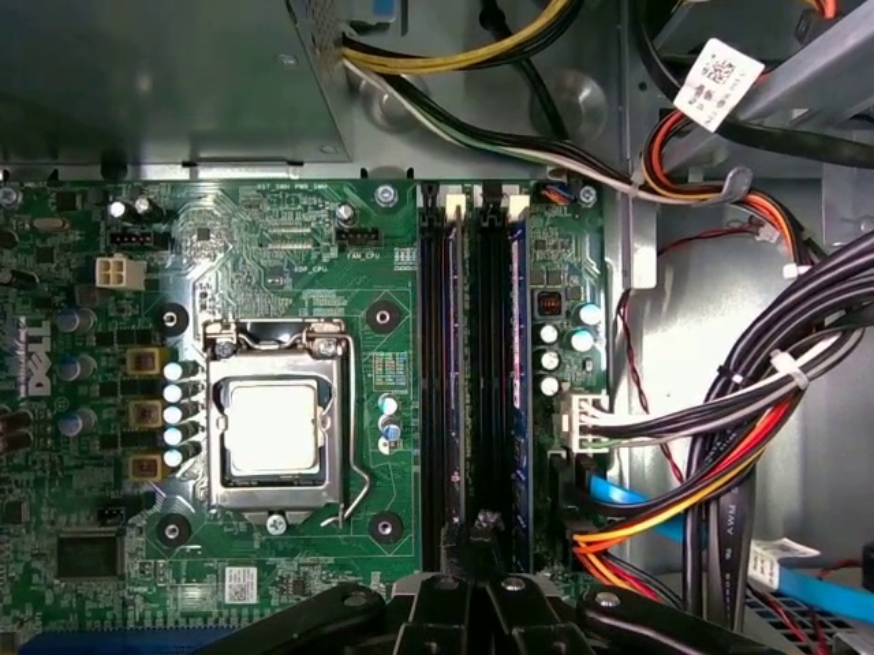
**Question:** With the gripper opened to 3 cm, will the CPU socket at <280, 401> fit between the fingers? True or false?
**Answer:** False.

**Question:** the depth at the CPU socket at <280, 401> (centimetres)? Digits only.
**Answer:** 19

